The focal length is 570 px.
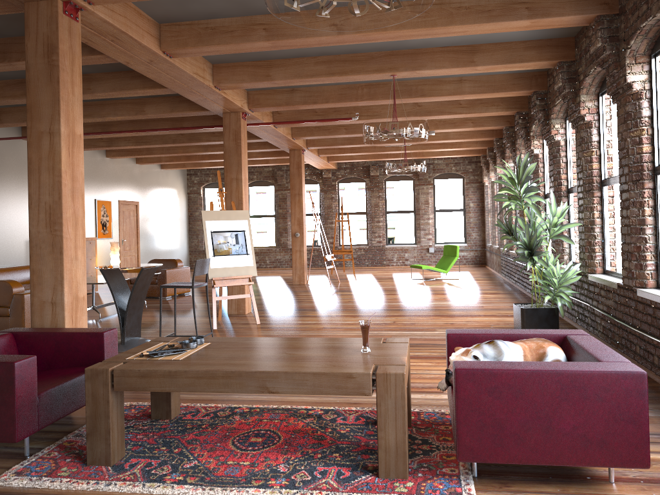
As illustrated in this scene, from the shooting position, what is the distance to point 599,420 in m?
2.62

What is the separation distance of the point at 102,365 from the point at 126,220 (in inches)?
481

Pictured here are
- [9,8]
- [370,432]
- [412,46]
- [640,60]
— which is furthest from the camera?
[412,46]

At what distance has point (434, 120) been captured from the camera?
11101mm

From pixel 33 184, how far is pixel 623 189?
16.4 feet

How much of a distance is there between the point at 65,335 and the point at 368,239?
46.1ft

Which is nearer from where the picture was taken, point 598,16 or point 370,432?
point 370,432

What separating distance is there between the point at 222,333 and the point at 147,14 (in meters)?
3.79

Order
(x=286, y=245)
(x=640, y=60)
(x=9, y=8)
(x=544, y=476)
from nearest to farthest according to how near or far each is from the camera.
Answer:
(x=544, y=476) < (x=9, y=8) < (x=640, y=60) < (x=286, y=245)

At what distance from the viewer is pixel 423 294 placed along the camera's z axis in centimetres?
1052

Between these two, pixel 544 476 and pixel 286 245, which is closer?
pixel 544 476

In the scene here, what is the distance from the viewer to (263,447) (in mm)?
3314

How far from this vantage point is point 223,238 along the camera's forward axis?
7824 mm

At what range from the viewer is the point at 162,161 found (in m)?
15.1

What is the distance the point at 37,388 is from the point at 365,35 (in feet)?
13.3

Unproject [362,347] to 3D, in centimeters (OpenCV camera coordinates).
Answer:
(19, 75, 336)

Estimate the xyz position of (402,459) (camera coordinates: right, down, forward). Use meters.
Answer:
(0.36, 1.19, 2.85)

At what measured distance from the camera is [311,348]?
11.5 feet

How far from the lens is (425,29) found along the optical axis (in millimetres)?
5359

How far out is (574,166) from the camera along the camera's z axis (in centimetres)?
758

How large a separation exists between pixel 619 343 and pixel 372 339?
3.05 m

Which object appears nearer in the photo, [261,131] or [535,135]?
[535,135]

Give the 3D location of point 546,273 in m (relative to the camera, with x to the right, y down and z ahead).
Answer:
(2.47, 0.60, 6.52)
